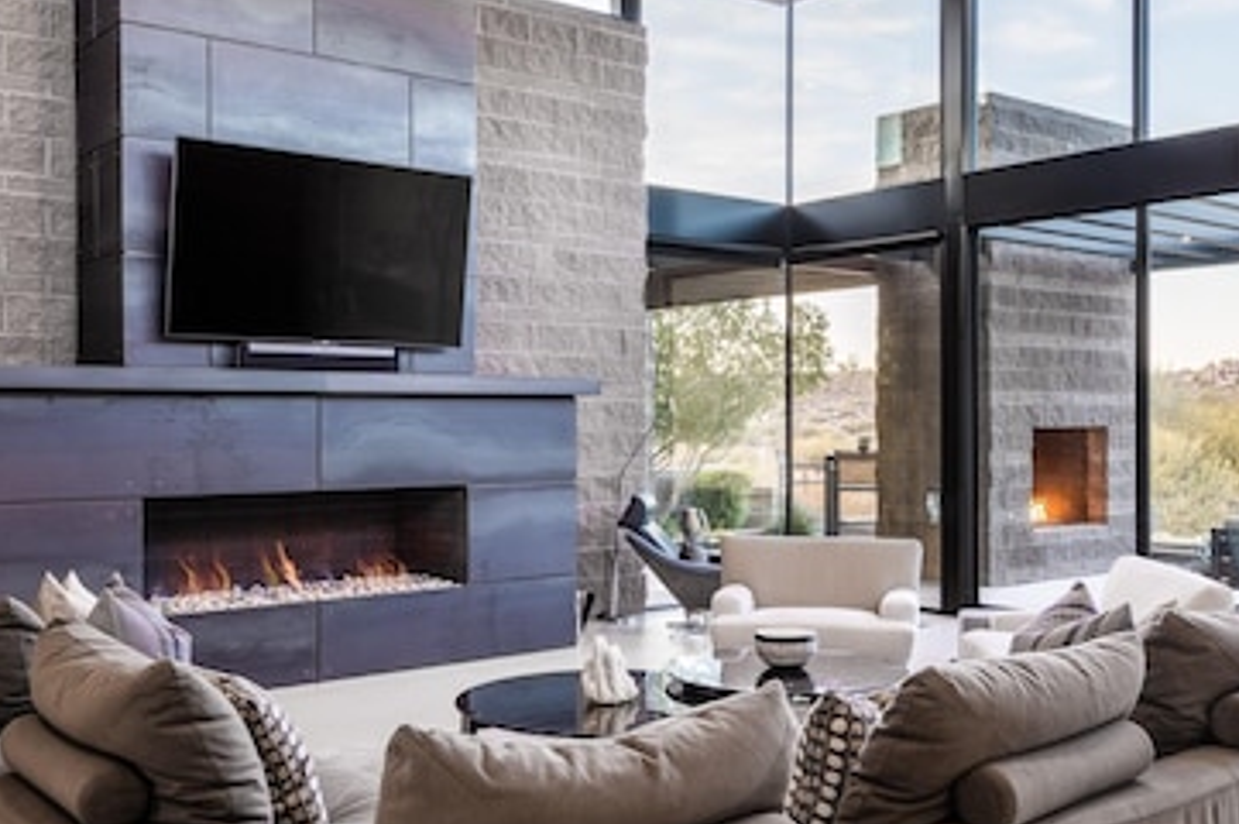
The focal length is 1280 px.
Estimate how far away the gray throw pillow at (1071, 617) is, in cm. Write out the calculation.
Opposite edges: (1011, 641), (1132, 609)
Physical span ≈ 32.8 cm
Span in pixels = √((1132 − 1011)² + (641 − 609)²) = 125 px
Depth = focal length × physical span ÷ span in pixels = 1280 × 32.8 ÷ 125 = 335.9 cm
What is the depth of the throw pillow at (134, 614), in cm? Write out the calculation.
Opposite edges: (98, 591), (190, 662)
Physical span ≈ 31.2 cm
Span in pixels = √((190 − 98)² + (662 − 591)²) = 116 px
Depth = focal length × physical span ÷ span in pixels = 1280 × 31.2 ÷ 116 = 344.3 cm
